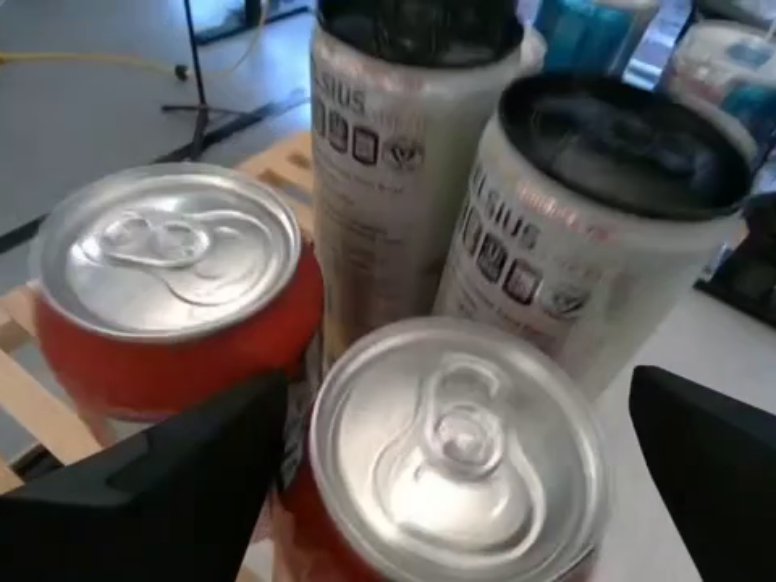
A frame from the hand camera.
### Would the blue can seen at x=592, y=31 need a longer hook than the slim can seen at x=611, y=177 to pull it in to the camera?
yes

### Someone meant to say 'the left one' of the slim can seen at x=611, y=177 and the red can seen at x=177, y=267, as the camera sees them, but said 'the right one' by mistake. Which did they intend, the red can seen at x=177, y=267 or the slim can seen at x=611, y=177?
the red can

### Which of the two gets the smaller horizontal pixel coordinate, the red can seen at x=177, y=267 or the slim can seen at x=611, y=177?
the red can

